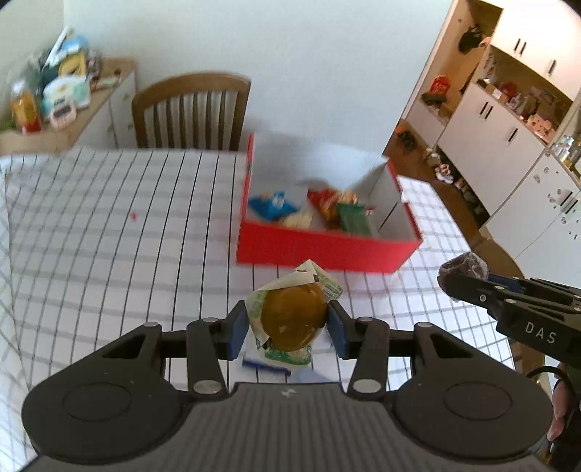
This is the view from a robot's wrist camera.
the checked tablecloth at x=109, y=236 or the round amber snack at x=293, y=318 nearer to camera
the round amber snack

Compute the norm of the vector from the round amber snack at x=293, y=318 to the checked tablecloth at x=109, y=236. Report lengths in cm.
40.2 cm

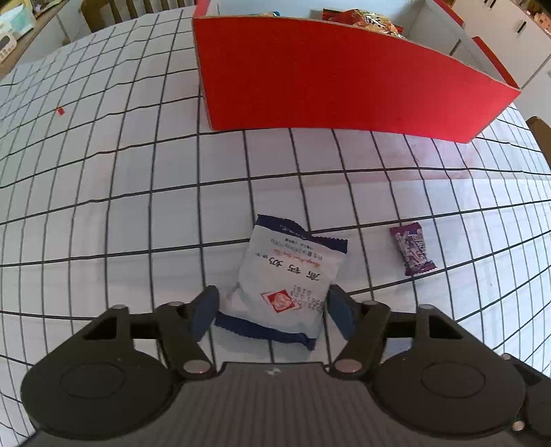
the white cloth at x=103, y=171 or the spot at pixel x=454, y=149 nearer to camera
the white cloth at x=103, y=171

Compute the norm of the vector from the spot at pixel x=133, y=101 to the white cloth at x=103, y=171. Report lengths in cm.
8.2 cm

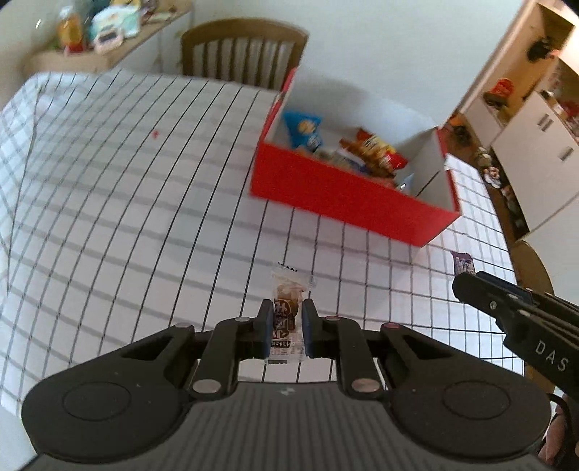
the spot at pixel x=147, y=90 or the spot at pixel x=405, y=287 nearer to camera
the spot at pixel x=405, y=287

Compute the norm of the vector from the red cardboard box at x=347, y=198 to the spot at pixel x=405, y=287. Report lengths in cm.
15.7 cm

